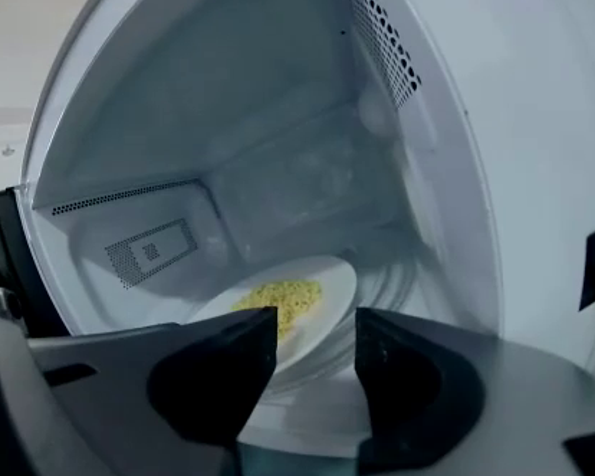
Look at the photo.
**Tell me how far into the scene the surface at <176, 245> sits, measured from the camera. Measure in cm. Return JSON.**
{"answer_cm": 31.6}

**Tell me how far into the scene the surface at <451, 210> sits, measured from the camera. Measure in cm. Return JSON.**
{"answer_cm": 5.9}

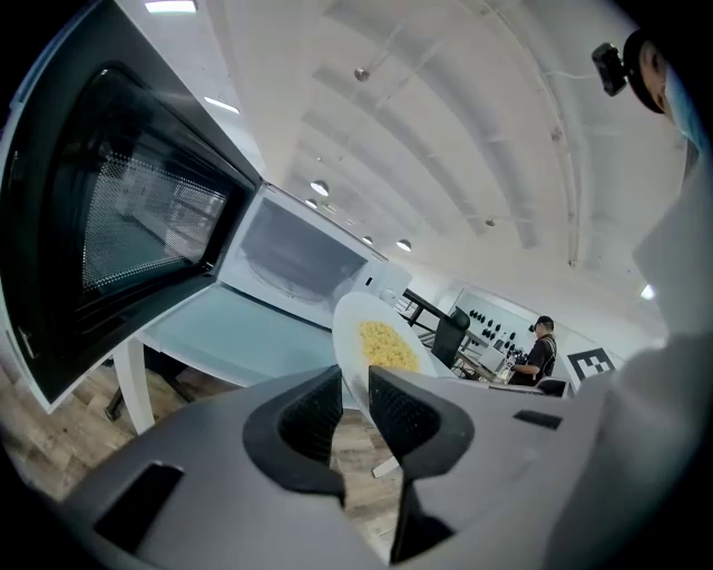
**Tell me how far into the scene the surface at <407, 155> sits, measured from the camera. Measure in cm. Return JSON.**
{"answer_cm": 308.7}

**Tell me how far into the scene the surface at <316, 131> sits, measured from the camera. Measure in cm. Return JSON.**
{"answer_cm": 325.2}

